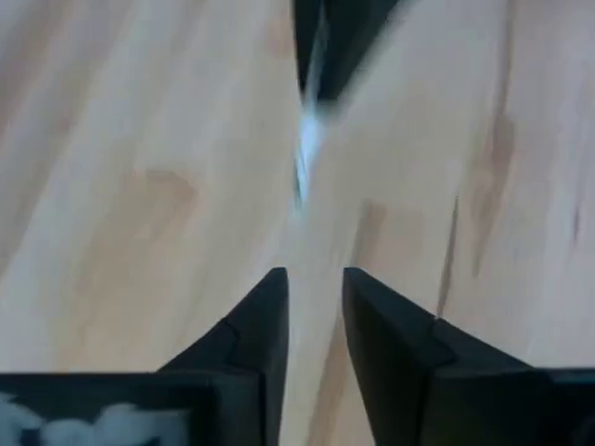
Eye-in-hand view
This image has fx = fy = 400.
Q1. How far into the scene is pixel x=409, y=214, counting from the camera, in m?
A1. 0.203 meters.

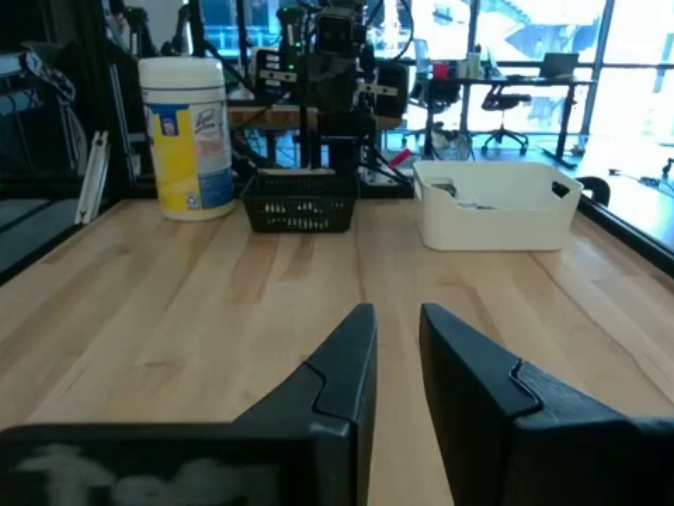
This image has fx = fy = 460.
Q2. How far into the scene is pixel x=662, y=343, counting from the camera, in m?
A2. 0.377 meters.

